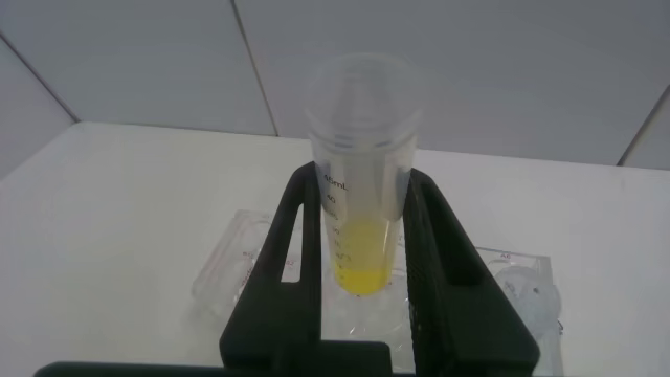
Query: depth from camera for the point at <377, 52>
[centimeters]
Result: 33.8 centimeters
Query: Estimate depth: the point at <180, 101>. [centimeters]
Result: 46.9 centimeters
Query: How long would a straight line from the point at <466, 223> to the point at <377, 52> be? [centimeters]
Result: 19.2 centimeters
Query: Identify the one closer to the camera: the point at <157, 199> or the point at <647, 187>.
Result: the point at <647, 187>
